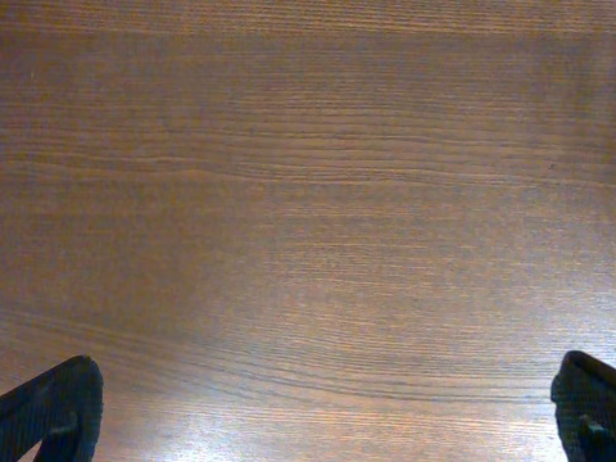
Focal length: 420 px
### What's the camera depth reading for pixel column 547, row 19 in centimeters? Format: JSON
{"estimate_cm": 26.7}

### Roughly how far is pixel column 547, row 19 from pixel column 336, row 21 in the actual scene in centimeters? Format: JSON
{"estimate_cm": 14.4}

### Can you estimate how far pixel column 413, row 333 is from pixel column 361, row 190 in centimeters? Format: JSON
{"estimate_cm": 11.3}

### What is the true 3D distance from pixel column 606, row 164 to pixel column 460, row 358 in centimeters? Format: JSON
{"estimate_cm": 17.3}

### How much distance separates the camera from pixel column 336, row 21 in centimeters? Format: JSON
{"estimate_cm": 29.1}

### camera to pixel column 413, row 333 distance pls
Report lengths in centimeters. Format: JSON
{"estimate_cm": 30.6}

